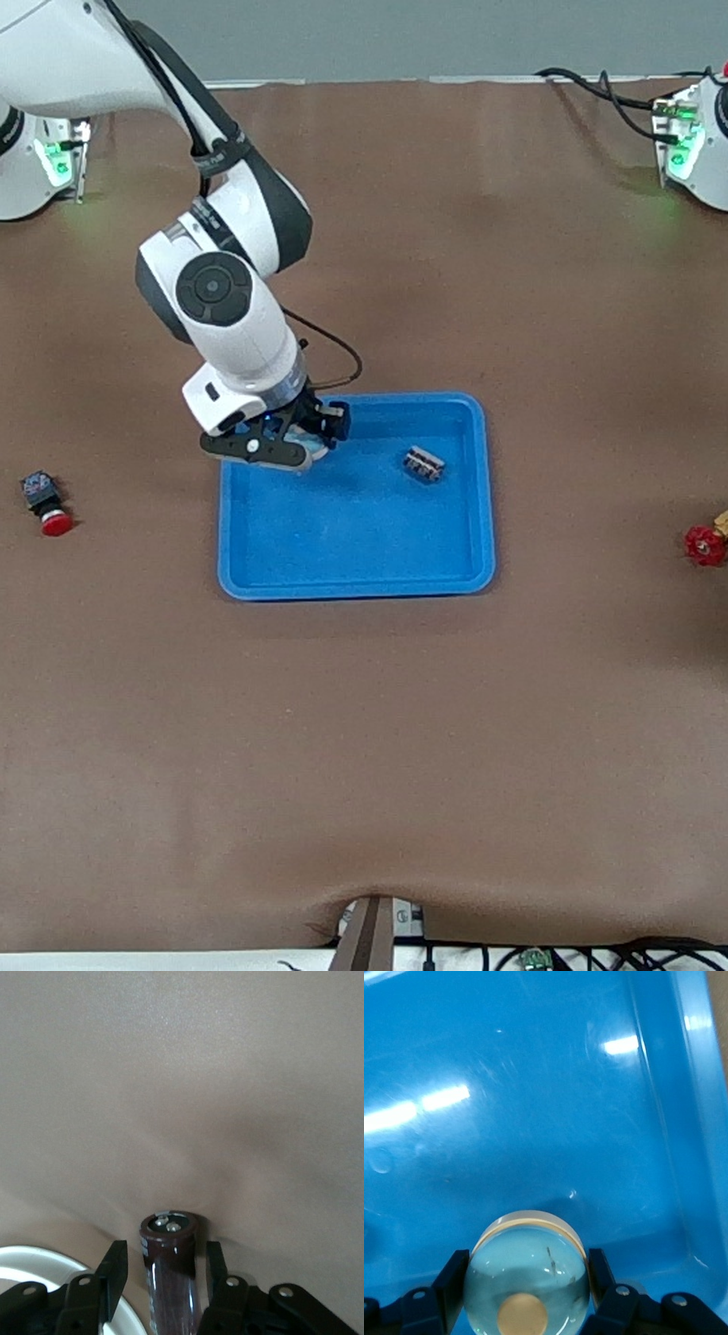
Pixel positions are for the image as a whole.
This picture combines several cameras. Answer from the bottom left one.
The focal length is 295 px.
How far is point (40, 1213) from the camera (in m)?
0.18
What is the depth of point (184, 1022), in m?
0.14
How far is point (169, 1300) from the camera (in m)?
0.14
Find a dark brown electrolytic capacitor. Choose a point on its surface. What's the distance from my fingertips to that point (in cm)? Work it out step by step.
Where the fingertips would meet: pixel (165, 1267), depth ≈ 16.4 cm
Dark brown electrolytic capacitor: pixel (169, 1267), depth ≈ 14.0 cm
Forward = object depth - fingertip depth = 14.0 - 16.4 = -2.4 cm
Right of the fingertips ≈ 0.4 cm
Down from the fingertips ≈ -0.9 cm
Total distance = √(forward² + right² + down²) = √((-2.4)² + 0.4² + (-0.9)²) = 2.6 cm
